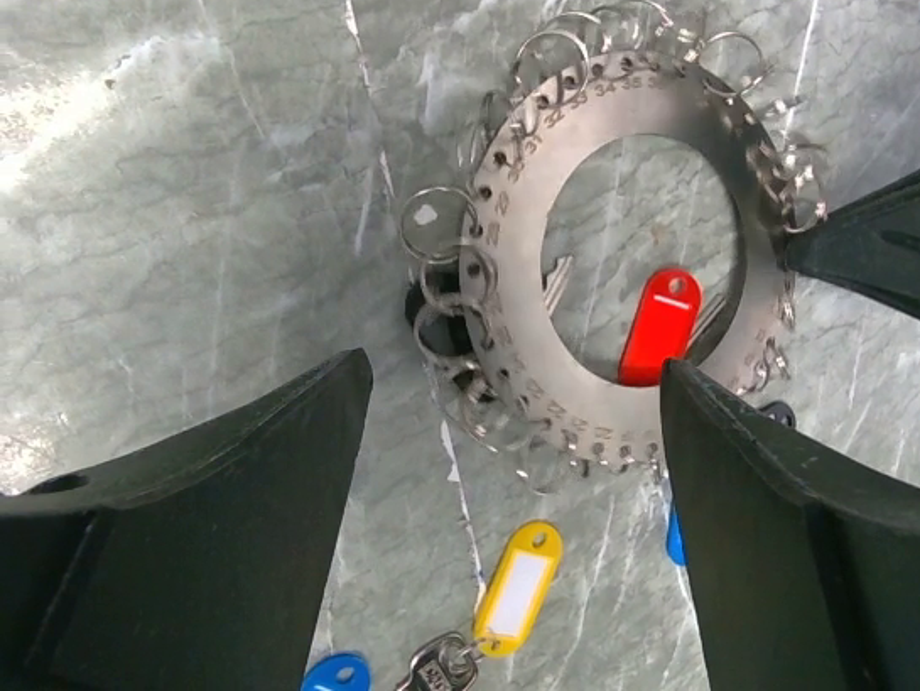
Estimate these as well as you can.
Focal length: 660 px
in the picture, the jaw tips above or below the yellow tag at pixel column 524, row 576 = Above.
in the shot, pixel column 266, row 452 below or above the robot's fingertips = Below.
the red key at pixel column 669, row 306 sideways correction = 52mm to the right.
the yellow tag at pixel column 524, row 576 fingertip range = 117mm.
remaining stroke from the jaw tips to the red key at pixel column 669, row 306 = 67mm.
